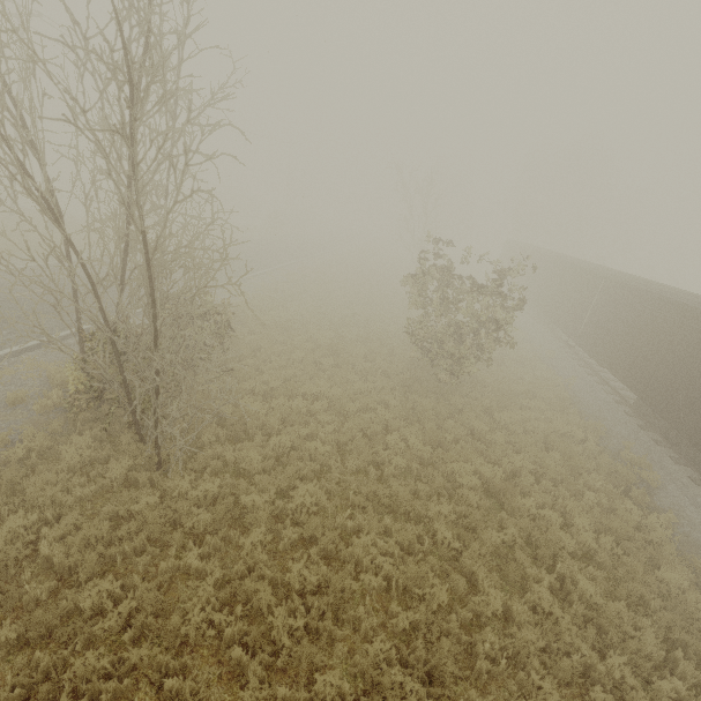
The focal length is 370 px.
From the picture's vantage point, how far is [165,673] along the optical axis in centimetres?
518

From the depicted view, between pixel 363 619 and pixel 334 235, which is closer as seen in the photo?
pixel 363 619

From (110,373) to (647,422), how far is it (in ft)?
59.7

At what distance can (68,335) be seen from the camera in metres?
12.7

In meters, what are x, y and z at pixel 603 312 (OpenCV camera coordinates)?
(12.22, -1.85, 17.65)

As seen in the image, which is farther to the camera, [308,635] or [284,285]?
[284,285]

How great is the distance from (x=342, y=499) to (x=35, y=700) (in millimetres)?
5588

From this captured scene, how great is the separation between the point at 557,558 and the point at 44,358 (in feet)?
48.7

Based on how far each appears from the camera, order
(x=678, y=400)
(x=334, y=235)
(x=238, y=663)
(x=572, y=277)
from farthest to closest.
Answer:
(x=334, y=235), (x=572, y=277), (x=678, y=400), (x=238, y=663)

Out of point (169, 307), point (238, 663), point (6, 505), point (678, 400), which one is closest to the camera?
point (238, 663)

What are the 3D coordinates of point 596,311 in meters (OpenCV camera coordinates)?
(12.34, -1.98, 18.32)

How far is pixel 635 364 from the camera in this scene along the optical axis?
14377 millimetres

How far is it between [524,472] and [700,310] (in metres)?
8.05

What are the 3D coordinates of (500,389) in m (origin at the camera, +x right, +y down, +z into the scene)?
(6.46, 1.67, 15.77)

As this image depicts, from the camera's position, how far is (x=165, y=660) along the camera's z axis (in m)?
5.10

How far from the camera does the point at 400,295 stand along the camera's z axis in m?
29.2

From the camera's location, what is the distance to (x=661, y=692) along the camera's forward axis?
6.01 m

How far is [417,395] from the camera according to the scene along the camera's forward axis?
13576mm

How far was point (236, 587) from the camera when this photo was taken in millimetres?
6431

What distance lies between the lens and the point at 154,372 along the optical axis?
6751mm

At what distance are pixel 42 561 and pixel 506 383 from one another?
1601 cm

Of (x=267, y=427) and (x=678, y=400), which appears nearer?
(x=267, y=427)

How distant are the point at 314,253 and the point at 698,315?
31.7 meters
